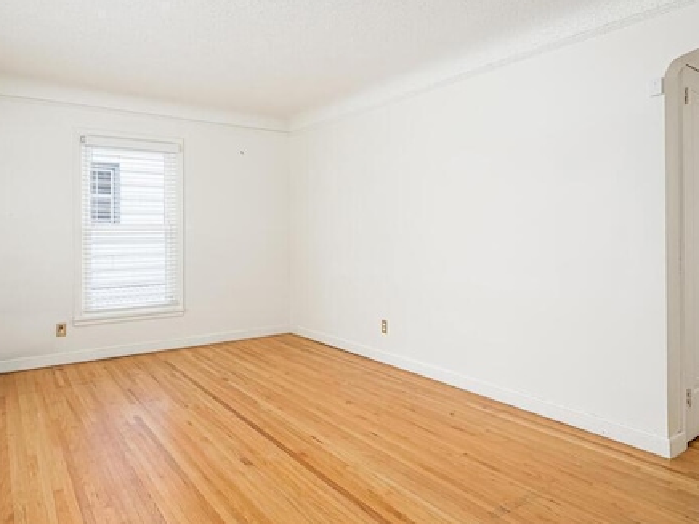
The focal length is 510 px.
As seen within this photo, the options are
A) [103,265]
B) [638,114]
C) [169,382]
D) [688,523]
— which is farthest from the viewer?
[103,265]

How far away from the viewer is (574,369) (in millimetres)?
3201

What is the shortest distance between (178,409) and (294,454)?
3.62 feet

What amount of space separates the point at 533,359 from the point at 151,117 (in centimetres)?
415

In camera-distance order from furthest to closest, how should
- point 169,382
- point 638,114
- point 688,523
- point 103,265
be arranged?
point 103,265
point 169,382
point 638,114
point 688,523

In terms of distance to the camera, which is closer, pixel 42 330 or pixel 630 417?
pixel 630 417

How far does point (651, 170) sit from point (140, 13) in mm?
3120

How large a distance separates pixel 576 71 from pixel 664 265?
1.28m

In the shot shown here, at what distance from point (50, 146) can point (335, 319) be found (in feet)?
10.4

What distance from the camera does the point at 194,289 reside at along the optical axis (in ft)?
17.6

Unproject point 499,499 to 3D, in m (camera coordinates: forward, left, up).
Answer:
(2.36, -0.67, -1.06)

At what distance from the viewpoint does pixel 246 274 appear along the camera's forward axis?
5.72 meters

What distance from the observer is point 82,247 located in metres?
4.69

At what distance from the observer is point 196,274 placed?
17.6ft

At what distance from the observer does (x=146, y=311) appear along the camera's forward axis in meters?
5.08

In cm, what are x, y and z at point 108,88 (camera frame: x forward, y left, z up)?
(458, 225, 162)

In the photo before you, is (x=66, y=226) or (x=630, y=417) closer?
(x=630, y=417)

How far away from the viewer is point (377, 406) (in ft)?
11.7

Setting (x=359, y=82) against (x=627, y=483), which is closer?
(x=627, y=483)

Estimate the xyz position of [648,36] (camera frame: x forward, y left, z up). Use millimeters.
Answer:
(2766, -1646, 1252)

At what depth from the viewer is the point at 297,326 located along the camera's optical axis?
235 inches

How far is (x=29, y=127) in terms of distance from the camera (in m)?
4.38

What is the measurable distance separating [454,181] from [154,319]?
3.27 m
